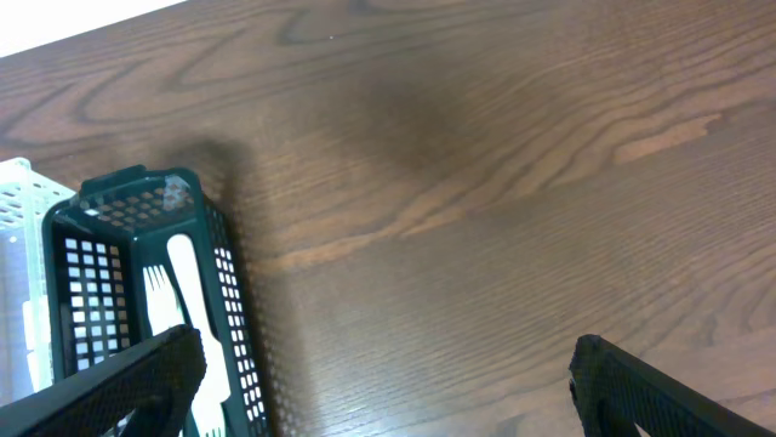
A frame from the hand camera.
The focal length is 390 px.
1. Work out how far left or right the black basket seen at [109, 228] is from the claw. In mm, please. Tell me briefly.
About 251 millimeters left, I think.
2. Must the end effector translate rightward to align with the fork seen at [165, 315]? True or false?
False.
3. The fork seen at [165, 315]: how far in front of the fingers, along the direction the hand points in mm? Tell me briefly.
218 millimeters or so.
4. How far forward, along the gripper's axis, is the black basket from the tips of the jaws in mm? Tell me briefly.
244 millimeters more.
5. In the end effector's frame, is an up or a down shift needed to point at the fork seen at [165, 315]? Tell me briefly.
You'd move down.
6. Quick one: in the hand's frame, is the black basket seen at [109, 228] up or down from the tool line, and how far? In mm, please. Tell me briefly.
You'd move 86 millimeters down.
